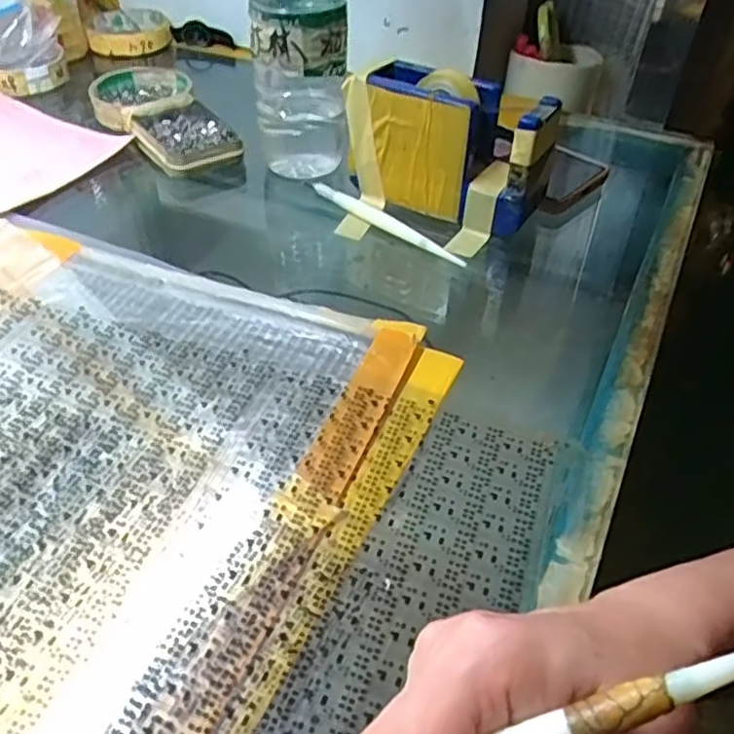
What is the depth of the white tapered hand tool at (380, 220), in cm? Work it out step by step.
Opposite edges: (311, 185), (466, 263)
True size across the view ≈ 11.5 cm
Size in pixels = √((466 - 311)² + (263 - 185)²) = 174 px
Focal length ≈ 680 px
Distance from the camera = focal length · true size / size in pixels = 680 · 11.5 / 174 = 44.9 cm
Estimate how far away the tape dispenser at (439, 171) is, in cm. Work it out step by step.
Opposite edges: (347, 125), (559, 125)
True size across the view ≈ 13.9 cm
Size in pixels = 559 - 347 = 212 px
Distance from the camera = focal length · true size / size in pixels = 680 · 13.9 / 212 = 44.6 cm
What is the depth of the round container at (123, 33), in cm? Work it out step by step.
Opposite edges: (86, 33), (171, 33)
True size across the view ≈ 9.0 cm
Size in pixels = 171 - 86 = 85 px
Distance from the camera = focal length · true size / size in pixels = 680 · 9.0 / 85 = 72.0 cm
